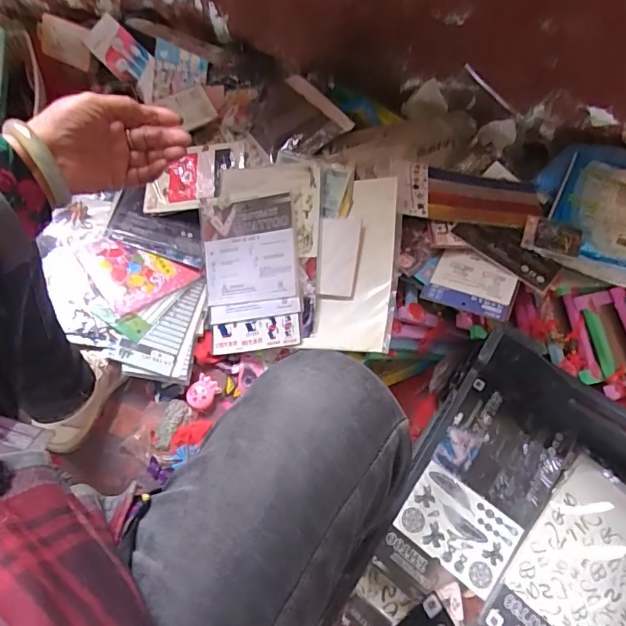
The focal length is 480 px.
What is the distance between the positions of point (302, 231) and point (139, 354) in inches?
12.57

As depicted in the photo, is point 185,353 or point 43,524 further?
point 185,353

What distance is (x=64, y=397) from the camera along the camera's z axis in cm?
67.4

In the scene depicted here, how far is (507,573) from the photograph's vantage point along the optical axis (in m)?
0.665

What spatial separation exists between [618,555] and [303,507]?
621 mm

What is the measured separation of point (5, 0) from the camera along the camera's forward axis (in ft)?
3.799

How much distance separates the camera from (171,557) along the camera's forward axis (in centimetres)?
30.6

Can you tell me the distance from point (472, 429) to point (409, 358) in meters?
0.144

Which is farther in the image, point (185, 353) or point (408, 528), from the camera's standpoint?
point (185, 353)

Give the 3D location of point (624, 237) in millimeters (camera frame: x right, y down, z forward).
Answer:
(470, -115, 731)

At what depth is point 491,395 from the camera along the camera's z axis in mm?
764

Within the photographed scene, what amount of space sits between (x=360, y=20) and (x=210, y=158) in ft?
1.152

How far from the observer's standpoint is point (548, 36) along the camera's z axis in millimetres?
744

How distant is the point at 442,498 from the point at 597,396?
257 millimetres

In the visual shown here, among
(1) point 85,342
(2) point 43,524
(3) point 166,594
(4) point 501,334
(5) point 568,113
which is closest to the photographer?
(2) point 43,524

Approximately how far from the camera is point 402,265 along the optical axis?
2.411ft

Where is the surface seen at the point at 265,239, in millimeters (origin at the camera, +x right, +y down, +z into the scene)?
(-78, -122, 796)

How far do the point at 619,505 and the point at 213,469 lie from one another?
0.665m

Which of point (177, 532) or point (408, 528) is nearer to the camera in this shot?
point (177, 532)

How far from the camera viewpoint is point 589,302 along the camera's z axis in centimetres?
73.0

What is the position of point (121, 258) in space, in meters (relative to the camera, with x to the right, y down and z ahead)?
(-0.317, -0.090, 0.804)

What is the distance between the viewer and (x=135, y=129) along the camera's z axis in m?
0.465

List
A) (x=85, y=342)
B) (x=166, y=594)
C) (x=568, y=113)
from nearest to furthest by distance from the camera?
(x=166, y=594)
(x=85, y=342)
(x=568, y=113)
